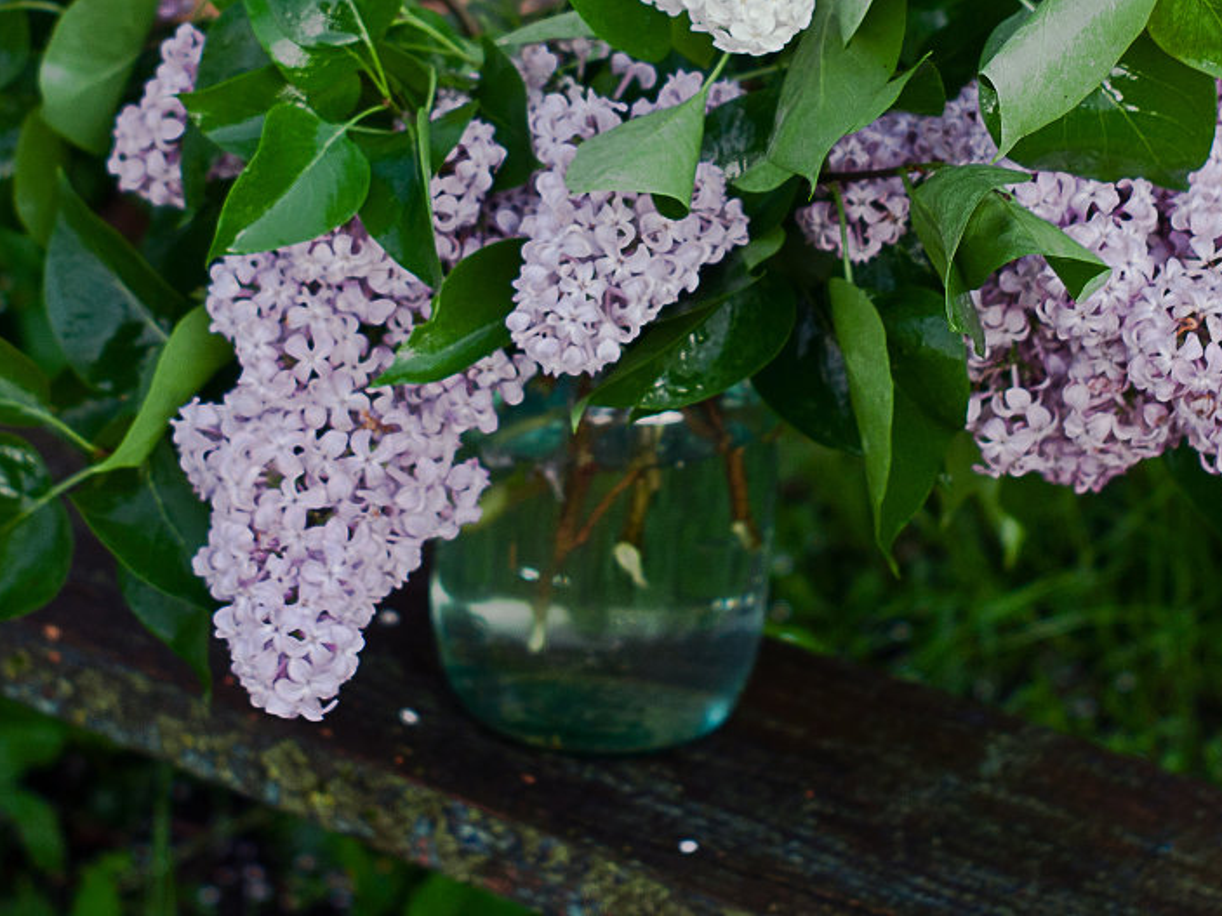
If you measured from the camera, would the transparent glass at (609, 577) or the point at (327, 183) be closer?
point at (327, 183)
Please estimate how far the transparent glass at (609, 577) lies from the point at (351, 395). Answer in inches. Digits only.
7.0
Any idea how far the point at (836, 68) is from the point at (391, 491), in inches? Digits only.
7.2
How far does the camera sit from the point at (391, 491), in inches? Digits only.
30.9
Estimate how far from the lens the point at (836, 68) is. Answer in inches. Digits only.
29.3
